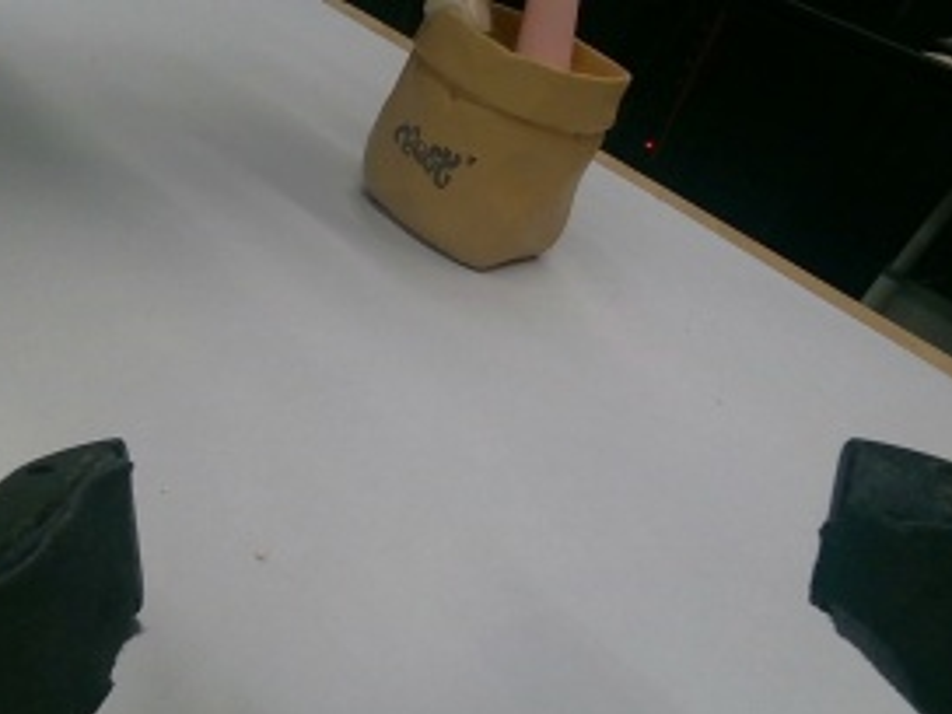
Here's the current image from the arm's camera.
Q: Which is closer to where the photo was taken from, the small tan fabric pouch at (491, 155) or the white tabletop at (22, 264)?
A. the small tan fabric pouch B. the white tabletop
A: B
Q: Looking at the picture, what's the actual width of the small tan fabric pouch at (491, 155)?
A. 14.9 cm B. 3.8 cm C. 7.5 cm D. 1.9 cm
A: C
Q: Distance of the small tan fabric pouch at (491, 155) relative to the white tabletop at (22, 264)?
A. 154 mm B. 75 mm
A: A
